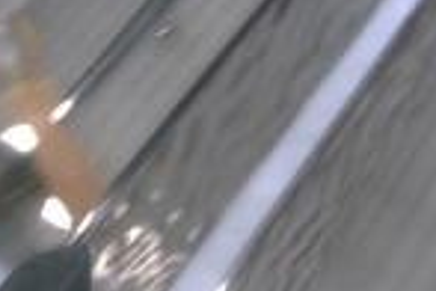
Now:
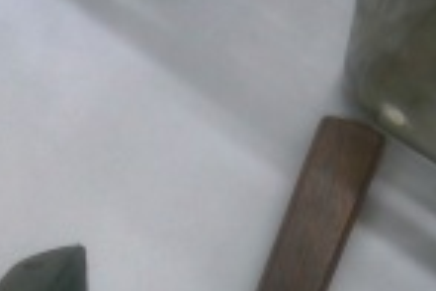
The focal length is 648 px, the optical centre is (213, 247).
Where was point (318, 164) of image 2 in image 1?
out of view
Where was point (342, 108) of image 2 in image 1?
out of view
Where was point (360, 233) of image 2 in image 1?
out of view
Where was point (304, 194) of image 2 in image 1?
out of view
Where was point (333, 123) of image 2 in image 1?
out of view
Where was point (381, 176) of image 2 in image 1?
out of view
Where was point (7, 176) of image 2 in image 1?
out of view
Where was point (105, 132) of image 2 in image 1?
out of view
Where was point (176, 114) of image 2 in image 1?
out of view
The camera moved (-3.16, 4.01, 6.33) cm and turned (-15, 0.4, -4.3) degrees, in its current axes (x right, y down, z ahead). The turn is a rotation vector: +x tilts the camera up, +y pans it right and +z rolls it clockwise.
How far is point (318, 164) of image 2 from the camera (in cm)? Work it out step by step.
Same point in image 1: out of view, so can't triangulate
Estimated depth ≈ 15.2 cm
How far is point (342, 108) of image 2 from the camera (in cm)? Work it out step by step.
Same point in image 1: out of view, so can't triangulate
Estimated depth ≈ 16.3 cm
